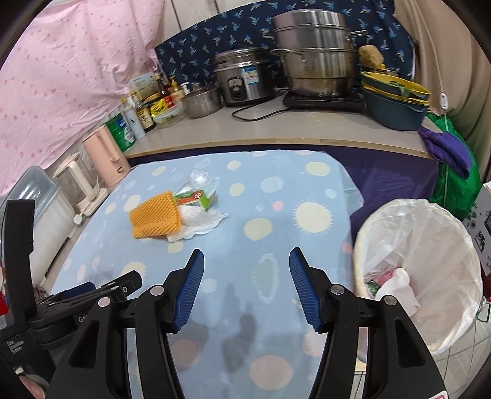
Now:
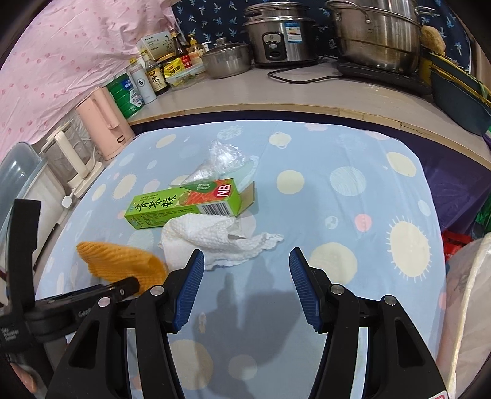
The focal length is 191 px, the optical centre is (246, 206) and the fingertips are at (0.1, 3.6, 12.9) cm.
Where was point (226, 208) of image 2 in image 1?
[199, 204]
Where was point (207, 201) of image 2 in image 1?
[189, 201]
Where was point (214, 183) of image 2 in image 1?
[193, 192]
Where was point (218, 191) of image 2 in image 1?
[195, 196]
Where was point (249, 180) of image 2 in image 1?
[213, 191]
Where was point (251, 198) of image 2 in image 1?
[213, 199]
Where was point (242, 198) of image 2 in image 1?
[209, 200]
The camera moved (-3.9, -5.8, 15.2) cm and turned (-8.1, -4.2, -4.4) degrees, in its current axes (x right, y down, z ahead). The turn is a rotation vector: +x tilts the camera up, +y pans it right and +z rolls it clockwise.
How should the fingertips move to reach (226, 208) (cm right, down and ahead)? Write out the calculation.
In image 1: (199, 204)
Lens distortion: small
With the camera's turn undone = (199, 204) rotated by (8.1, 4.2, 4.4) degrees = (214, 174)
Disparity in y = 174 - 208 = -34 px
Pixels from centre = 174 - 206 = -32 px
Depth = (focal length · move down - pixels from centre · move ahead) / disparity = (191 · (-5.8) - (-32) · 15.2) / (-34) = (-1107.8 - (-486.4)) / (-34) = -621.4 / (-34) = 18.3 cm
Right of the camera = (x - centre x) · depth / focal length = (226 - 246) · 18.3 / 191 = -1.9 cm
Down from the camera = (y - centre y) · depth / focal length = (208 - 206) · 18.3 / 191 = 0.2 cm
Offset = (right, down, depth) - fingertips = (-1.9, 0.2, 18.3) - (0.1, 3.6, 12.9) = (-2.0, -3.4, 5.4) cm
Between the fingers? no
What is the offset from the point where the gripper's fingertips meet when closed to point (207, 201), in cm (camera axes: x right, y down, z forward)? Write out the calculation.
In image 1: (189, 201)
Lens distortion: small
With the camera's turn undone = (189, 201) rotated by (8.1, 4.2, 4.4) degrees = (205, 170)
Disparity in y = 170 - 201 = -31 px
Pixels from centre = 170 - 206 = -36 px
Depth = (focal length · move down - pixels from centre · move ahead) / disparity = (191 · (-5.8) - (-36) · 15.2) / (-31) = (-1107.8 - (-547.2)) / (-31) = -560.6 / (-31) = 18.1 cm
Right of the camera = (x - centre x) · depth / focal length = (207 - 246) · 18.1 / 191 = -3.7 cm
Down from the camera = (y - centre y) · depth / focal length = (201 - 206) · 18.1 / 191 = -0.5 cm
Offset = (right, down, depth) - fingertips = (-3.7, -0.5, 18.1) - (0.1, 3.6, 12.9) = (-3.8, -4.1, 5.2) cm
Between the fingers? no
